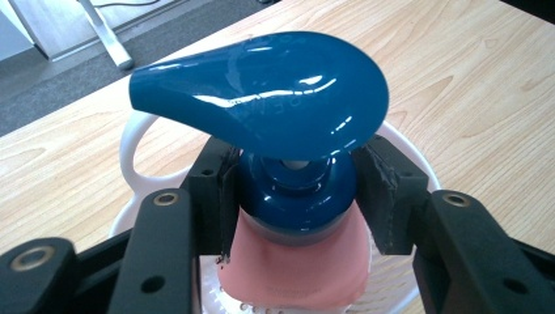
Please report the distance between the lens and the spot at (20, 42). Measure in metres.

It's about 1.215 metres away.

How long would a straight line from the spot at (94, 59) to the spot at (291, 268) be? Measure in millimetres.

It's about 1543 millimetres.

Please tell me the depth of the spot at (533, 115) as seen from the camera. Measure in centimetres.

About 25.4 centimetres from the camera.

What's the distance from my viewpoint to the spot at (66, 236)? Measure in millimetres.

Approximately 215 millimetres.

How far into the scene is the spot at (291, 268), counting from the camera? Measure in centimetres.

Maybe 9.1 centimetres.

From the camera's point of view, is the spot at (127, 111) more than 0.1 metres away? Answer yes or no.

yes

